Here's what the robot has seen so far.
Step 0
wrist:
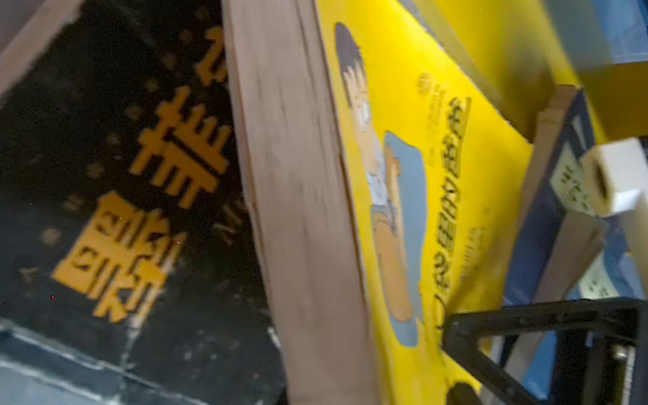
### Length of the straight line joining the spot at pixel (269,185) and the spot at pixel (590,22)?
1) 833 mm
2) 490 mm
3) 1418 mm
2

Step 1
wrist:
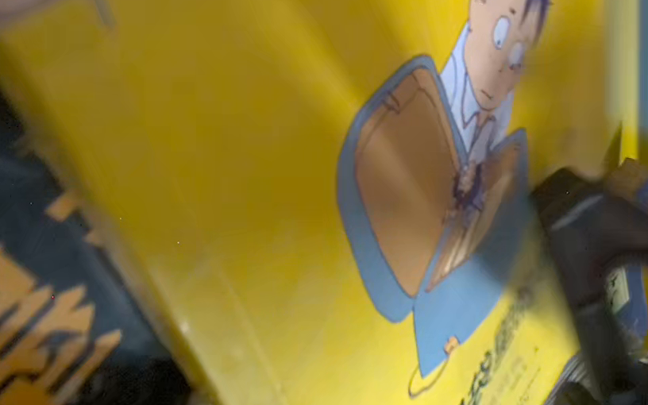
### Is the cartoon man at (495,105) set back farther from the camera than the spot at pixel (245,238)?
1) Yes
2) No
1

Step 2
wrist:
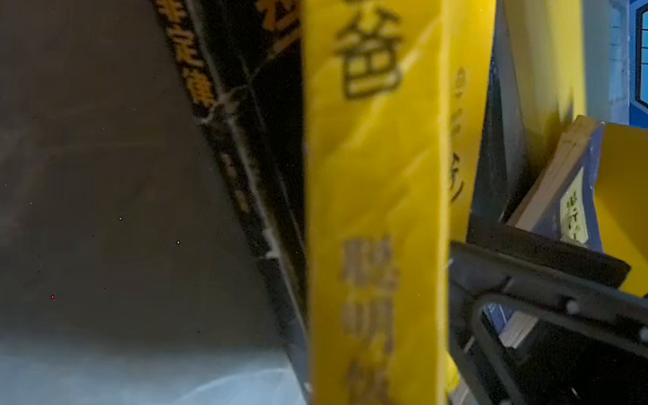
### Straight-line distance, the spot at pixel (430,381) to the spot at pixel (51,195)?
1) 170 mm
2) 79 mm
2

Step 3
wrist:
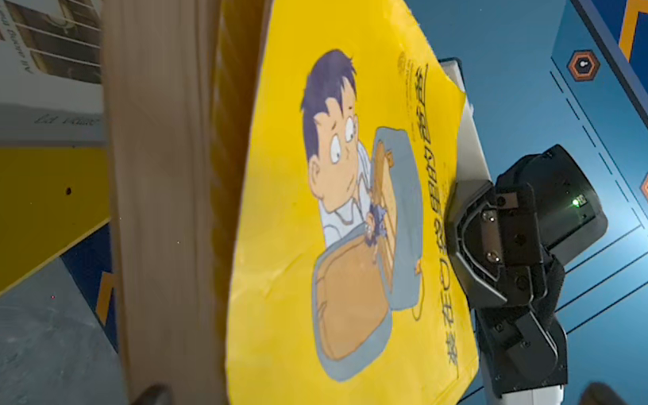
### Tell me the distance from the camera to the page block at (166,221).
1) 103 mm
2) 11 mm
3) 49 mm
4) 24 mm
1

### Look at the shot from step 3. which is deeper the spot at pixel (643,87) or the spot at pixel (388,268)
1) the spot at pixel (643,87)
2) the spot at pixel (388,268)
1

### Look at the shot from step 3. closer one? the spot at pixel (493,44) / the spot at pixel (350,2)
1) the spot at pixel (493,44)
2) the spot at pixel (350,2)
2

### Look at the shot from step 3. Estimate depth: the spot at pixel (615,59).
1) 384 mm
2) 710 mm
2

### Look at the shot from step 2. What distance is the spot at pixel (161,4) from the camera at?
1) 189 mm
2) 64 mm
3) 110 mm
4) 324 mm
3

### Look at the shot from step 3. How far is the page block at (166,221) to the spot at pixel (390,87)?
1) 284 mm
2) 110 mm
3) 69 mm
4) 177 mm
2

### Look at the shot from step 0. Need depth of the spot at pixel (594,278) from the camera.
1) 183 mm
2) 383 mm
2

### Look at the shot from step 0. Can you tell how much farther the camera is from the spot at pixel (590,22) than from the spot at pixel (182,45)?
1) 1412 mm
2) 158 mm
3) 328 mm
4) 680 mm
3

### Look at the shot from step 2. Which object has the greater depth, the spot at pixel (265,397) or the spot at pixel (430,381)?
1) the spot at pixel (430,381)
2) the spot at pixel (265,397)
2

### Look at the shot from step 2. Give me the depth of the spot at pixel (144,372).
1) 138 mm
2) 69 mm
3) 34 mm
1

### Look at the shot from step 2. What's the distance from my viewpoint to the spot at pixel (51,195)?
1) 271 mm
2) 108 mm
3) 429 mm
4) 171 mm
2

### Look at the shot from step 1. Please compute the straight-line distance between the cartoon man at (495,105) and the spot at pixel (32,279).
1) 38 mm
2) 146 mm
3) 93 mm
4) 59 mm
3

